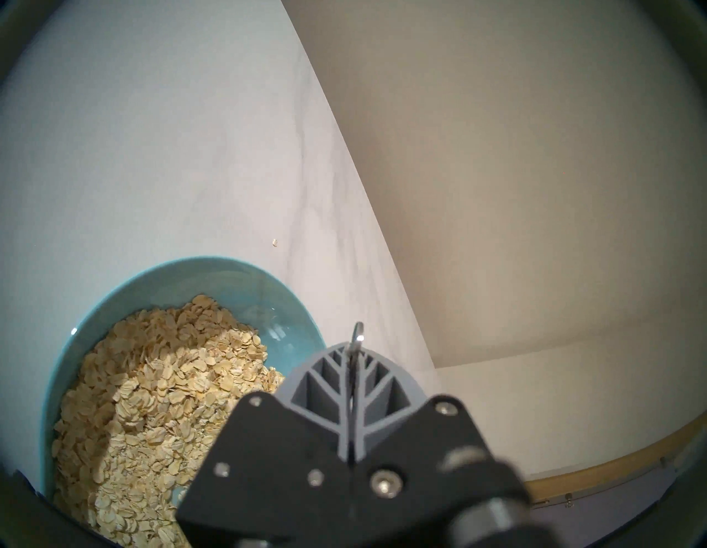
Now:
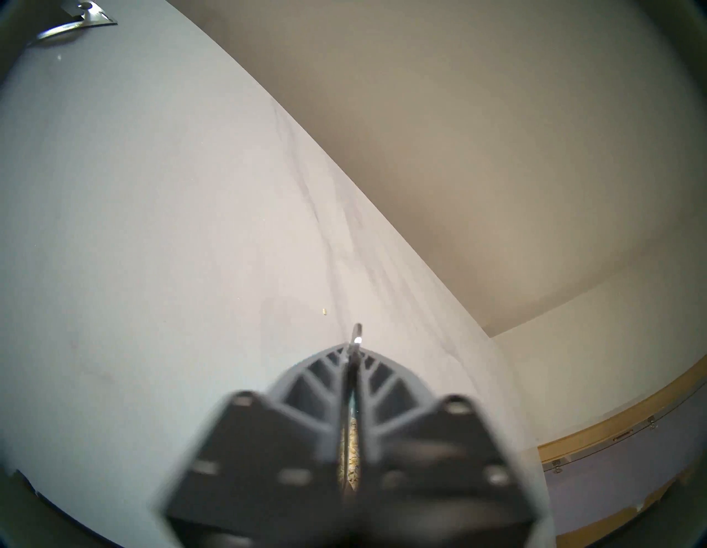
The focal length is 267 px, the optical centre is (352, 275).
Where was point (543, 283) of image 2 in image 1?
[501, 329]
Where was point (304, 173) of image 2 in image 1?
[306, 117]
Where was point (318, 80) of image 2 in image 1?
[352, 50]
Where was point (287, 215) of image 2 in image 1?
[271, 136]
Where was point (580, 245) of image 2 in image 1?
[548, 302]
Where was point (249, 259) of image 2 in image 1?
[208, 143]
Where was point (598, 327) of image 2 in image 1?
[542, 388]
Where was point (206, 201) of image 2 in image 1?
[190, 71]
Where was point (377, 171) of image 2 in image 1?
[378, 161]
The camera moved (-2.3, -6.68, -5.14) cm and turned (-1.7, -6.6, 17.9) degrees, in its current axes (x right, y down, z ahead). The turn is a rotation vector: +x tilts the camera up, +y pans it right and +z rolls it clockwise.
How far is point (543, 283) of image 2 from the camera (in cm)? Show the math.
In image 1: (501, 329)
Lens distortion: too large to triangulate
Depth: about 114.6 cm
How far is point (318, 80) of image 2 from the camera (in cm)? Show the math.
In image 1: (352, 50)
Lens distortion: too large to triangulate
Depth: about 69.4 cm
